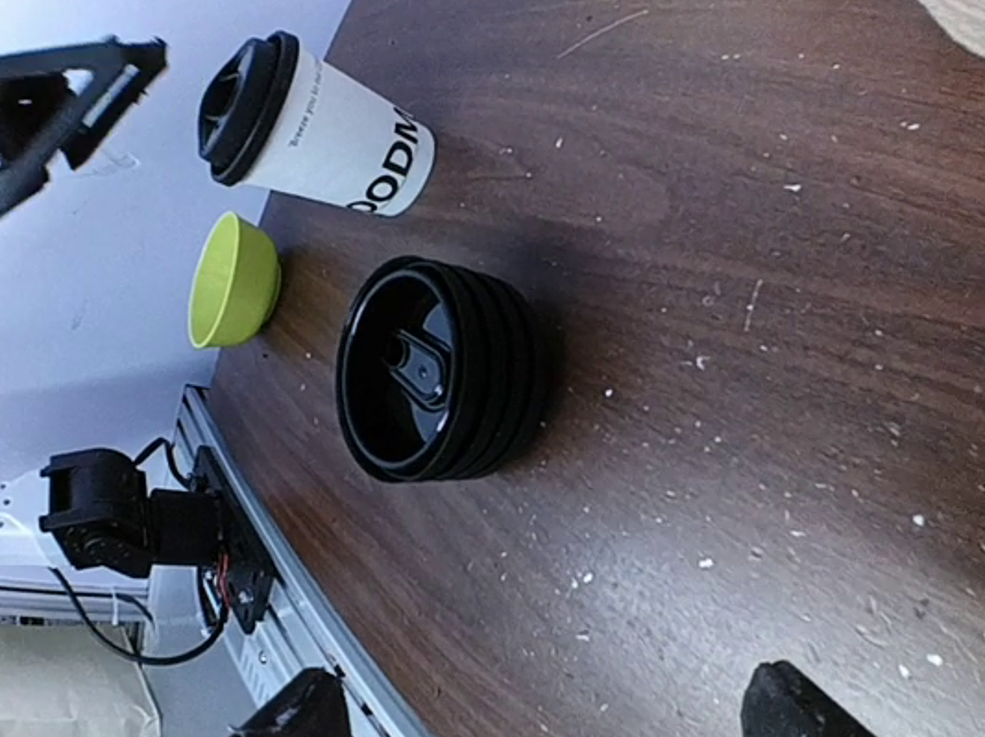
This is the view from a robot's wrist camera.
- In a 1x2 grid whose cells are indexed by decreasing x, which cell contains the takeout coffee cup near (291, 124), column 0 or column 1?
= column 1
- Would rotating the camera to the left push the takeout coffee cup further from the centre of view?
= no
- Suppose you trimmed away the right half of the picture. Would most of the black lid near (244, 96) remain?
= yes
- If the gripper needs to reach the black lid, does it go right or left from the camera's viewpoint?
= left
